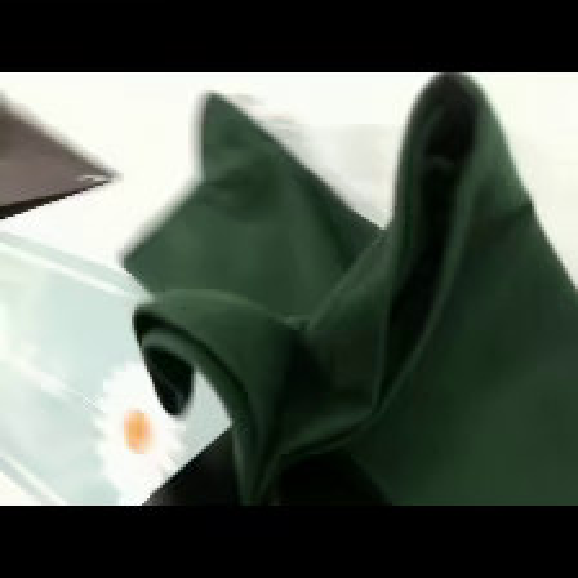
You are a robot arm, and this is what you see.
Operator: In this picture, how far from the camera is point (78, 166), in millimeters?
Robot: 664mm.
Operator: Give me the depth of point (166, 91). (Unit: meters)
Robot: 0.567m.
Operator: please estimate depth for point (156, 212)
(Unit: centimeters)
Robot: 56.8cm.
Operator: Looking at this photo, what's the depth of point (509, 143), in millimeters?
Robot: 354mm.
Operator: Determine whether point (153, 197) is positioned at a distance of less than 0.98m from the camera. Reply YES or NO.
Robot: YES.
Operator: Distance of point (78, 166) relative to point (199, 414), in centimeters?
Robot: 33.3cm.
